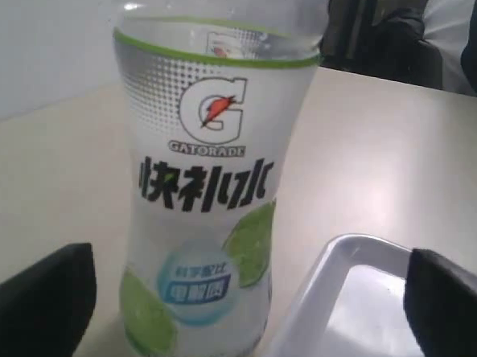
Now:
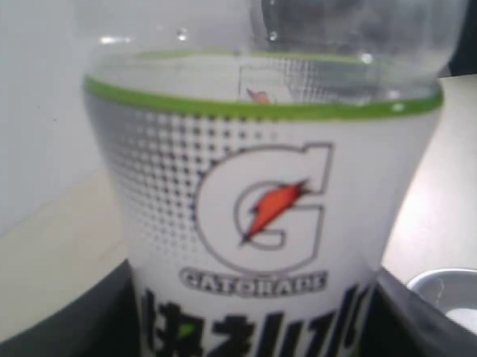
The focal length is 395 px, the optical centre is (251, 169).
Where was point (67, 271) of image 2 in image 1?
[101, 147]
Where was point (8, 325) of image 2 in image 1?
[50, 172]
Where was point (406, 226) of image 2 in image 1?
[386, 200]
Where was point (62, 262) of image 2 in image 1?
[97, 139]
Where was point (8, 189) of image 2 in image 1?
[60, 62]
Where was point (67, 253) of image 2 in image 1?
[102, 134]
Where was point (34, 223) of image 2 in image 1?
[73, 100]
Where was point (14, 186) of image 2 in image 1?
[65, 62]
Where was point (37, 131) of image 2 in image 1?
[96, 18]
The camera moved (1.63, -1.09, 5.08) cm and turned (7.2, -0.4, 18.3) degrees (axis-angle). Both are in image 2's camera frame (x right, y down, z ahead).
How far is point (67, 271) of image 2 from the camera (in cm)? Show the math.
Same point in image 1: (101, 147)
Lens distortion: small
Without the rotation = (101, 147) rotated by (-7.2, 0.4, -18.3) degrees = (111, 244)
Parallax in x = 111 - 67 = 44 px
Pixels from centre = 111 - 251 = -140 px
Depth = (focal length · move right - pixels from centre · move ahead) / parallax = (395 · 1.63 - (-140) · 5.08) / 44 = (643.85 - (-711.2)) / 44 = 1355.05 / 44 = 30.8 cm
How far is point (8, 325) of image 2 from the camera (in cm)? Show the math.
Same point in image 1: (50, 172)
Lens distortion: small
Without the rotation = (50, 172) rotated by (-7.2, 0.4, -18.3) degrees = (69, 285)
Parallax in x = 69 - 8 = 61 px
Pixels from centre = 69 - 251 = -182 px
Depth = (focal length · move right - pixels from centre · move ahead) / parallax = (395 · 1.63 - (-182) · 5.08) / 61 = (643.85 - (-924.56)) / 61 = 1568.41 / 61 = 25.7 cm
